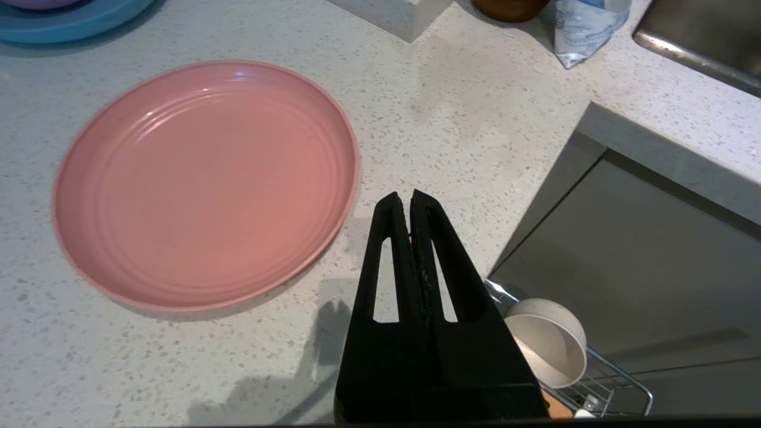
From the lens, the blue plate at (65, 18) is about 13.6 inches away.
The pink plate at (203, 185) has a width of 8.0 inches.
